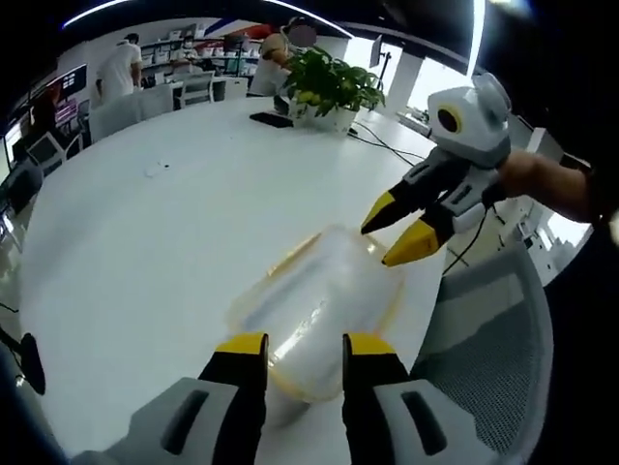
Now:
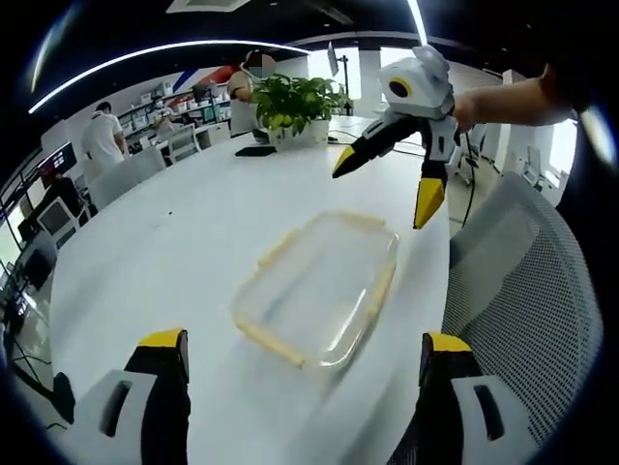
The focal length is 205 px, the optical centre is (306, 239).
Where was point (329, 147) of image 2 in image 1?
[347, 139]
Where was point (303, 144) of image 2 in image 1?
[321, 128]
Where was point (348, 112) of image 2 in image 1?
[372, 107]
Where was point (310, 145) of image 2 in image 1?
[329, 131]
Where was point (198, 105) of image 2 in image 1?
[225, 54]
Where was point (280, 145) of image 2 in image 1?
[297, 121]
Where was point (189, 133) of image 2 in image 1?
[206, 79]
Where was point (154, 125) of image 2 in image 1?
[174, 63]
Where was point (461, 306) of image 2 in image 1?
[435, 348]
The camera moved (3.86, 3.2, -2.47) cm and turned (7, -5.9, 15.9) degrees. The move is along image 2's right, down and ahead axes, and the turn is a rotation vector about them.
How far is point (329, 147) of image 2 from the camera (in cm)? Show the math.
Match in image 1: (347, 139)
Lens distortion: too large to triangulate
Depth by eye: about 73.1 cm
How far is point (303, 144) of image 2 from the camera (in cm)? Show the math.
Match in image 1: (321, 128)
Lens distortion: too large to triangulate
Depth by eye: about 75.0 cm
